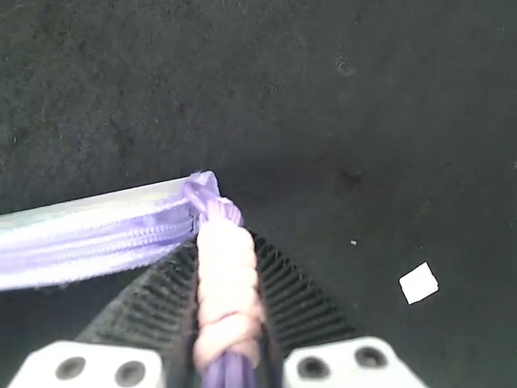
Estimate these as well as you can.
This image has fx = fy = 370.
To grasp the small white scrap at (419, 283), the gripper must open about 2.5 cm.
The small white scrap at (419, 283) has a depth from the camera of 26.3 cm.
